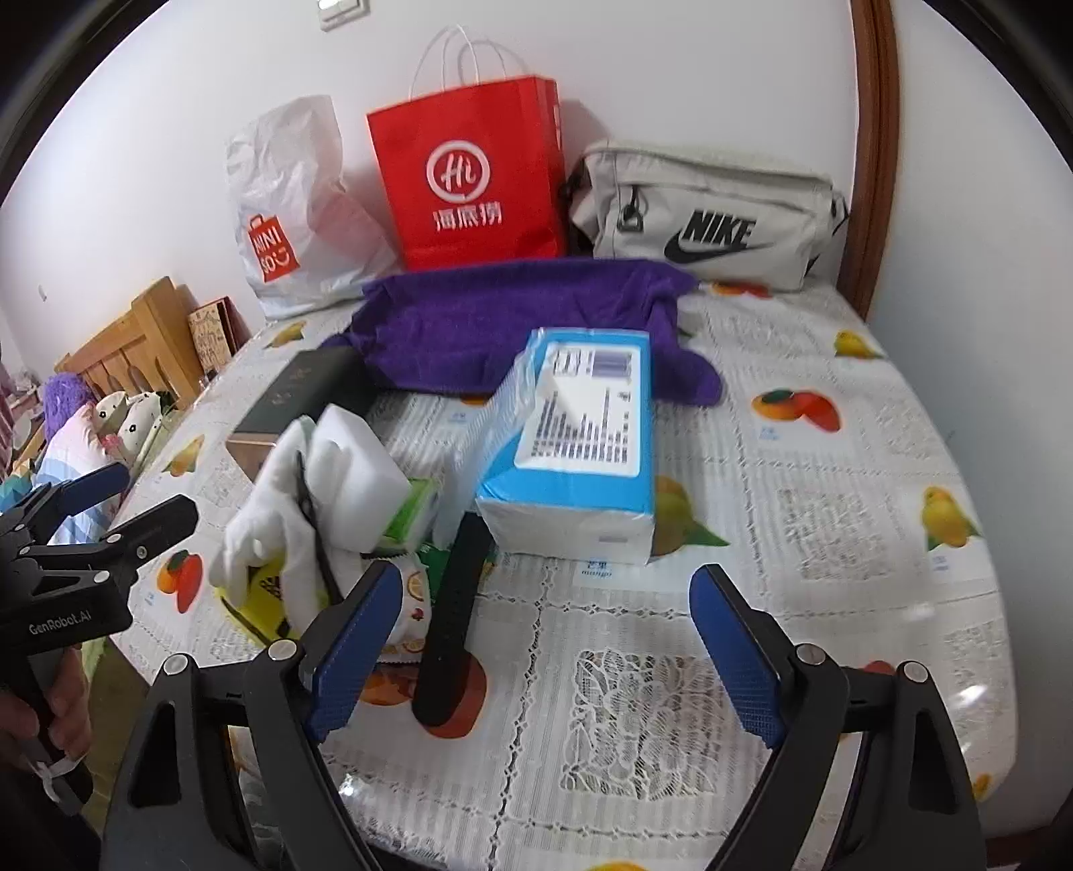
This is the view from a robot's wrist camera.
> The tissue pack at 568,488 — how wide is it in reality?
about 7.9cm
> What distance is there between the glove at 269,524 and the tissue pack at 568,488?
about 16.7cm
